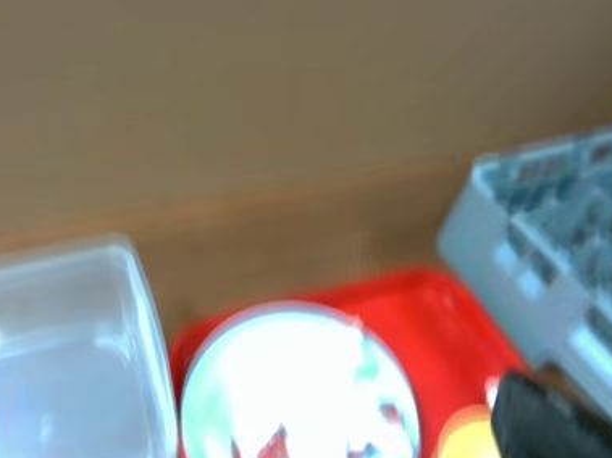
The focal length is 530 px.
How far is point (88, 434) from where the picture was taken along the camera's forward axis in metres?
0.407

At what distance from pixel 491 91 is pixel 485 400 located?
0.373m

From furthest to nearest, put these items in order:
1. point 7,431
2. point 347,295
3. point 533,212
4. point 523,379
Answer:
point 533,212 → point 347,295 → point 7,431 → point 523,379

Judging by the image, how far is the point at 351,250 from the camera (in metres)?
0.577

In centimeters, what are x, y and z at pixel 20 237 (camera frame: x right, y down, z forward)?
(-30.9, 1.0, 53.5)

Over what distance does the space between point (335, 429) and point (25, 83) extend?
39.1 cm

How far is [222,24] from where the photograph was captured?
0.456m

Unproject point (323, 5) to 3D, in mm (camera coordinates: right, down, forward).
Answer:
(16, -207, 483)

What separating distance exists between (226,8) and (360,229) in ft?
0.911

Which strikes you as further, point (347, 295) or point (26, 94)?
point (347, 295)

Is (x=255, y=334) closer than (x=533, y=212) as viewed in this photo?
Yes

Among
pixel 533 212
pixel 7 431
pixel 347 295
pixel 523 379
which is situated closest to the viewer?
pixel 523 379

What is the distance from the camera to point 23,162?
1.564 ft

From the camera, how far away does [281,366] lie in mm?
467

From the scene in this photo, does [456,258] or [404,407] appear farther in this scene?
[456,258]

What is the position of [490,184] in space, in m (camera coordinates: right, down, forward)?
(0.183, -0.045, 0.550)

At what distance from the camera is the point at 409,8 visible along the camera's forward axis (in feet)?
1.711

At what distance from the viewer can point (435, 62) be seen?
0.587 metres

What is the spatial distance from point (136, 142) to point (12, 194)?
0.448 ft

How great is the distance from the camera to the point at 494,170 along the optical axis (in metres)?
0.536

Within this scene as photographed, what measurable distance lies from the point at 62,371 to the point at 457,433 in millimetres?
321

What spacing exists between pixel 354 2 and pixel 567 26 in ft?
0.928

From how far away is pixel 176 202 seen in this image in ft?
1.948
